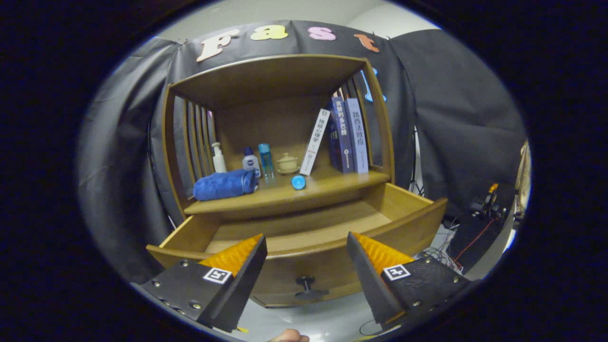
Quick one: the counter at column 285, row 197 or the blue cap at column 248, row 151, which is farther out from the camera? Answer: the blue cap
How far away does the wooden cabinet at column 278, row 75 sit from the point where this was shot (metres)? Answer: 0.376 m
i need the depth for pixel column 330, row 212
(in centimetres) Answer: 43.9 cm
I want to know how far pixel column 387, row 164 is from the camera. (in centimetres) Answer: 35.7 cm
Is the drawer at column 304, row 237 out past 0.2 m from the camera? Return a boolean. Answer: true
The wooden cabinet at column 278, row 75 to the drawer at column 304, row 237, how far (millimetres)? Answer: 528 mm
